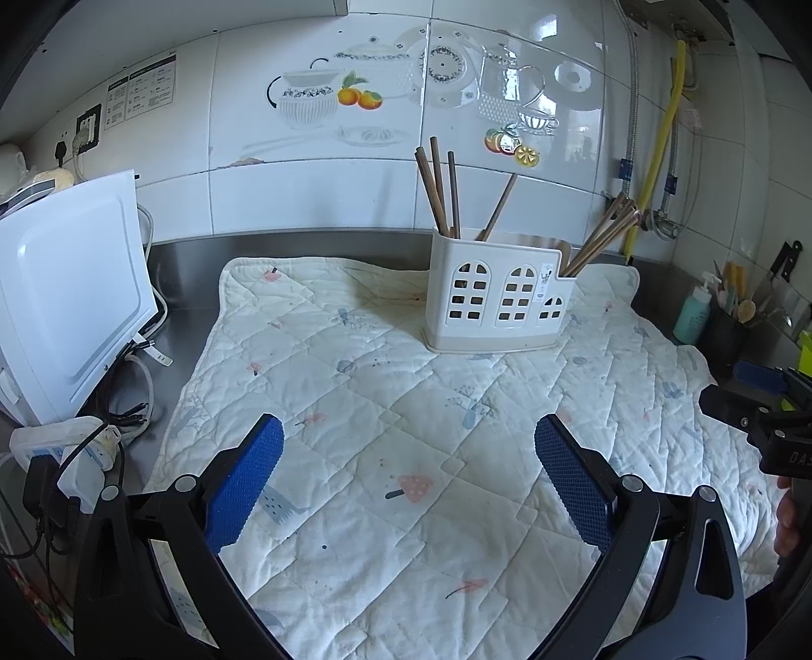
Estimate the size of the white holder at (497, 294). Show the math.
Actual span ≈ 15.4 cm
Edge pixels: (494, 352), (506, 233)
Span in the image = √((506 - 494)² + (352 - 233)²) = 120 px
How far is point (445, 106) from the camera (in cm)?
37.8
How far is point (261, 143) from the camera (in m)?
0.366
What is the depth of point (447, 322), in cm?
36.9
